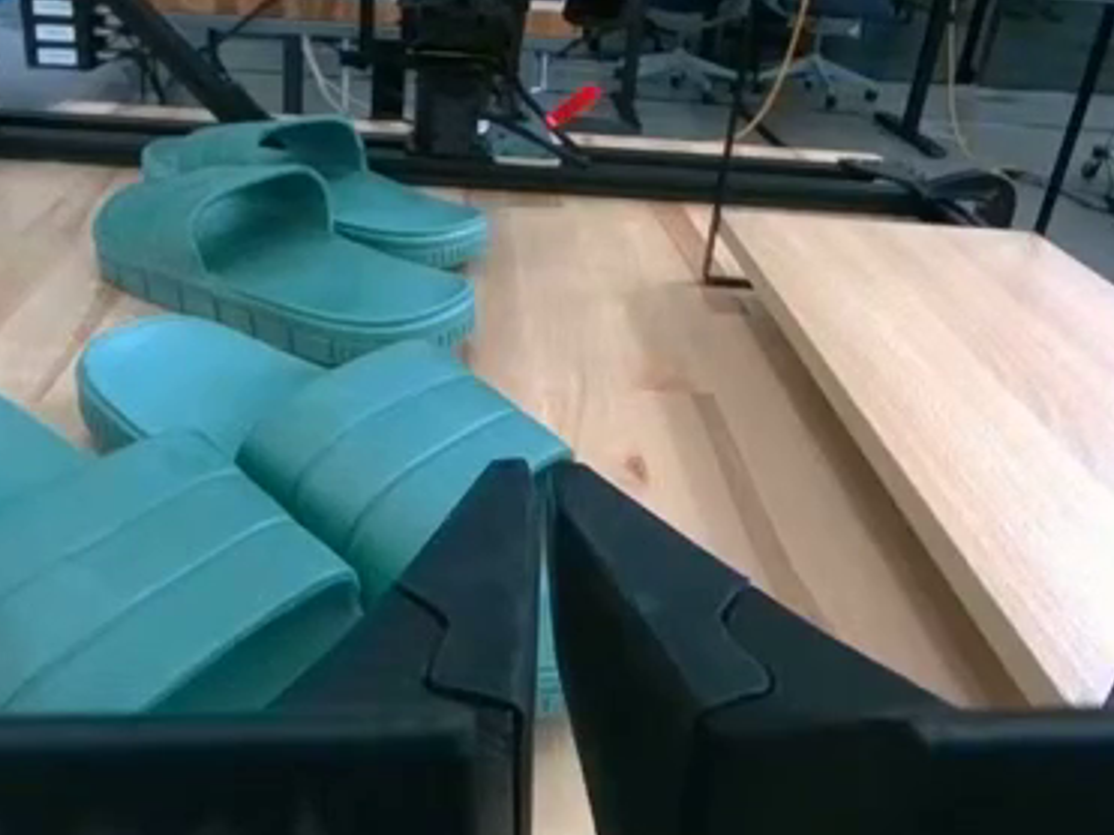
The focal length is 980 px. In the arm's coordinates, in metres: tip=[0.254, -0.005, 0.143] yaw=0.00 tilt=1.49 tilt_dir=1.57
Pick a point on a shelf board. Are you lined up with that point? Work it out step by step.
Shelf board: pixel (986, 434)
Spot straight below the gripper: below the picture
Gap right in the picture ≈ 0.193 m
Gap up in the picture ≈ 0.227 m
Picture right, in the arm's axes = (cos(yaw), sin(yaw)) = (cos(0.00), sin(0.00)) = (1.000, 0.000)
Picture up, in the arm's axes = (-sin(yaw), cos(yaw)) = (0.000, 1.000)
Move = gap right * picture right + gap up * picture up = 0.193 * (1.000, 0.000) + 0.227 * (0.000, 1.000) = (0.193, 0.227) m
New position = tip + move = (0.254, -0.005) + (0.193, 0.227) = (0.447, 0.222) m
Distance to move = sqrt(0.193^2 + 0.227^2) = 0.298 m
Lined up (within 0.02 m)? 0.298 >= 0.02, so no
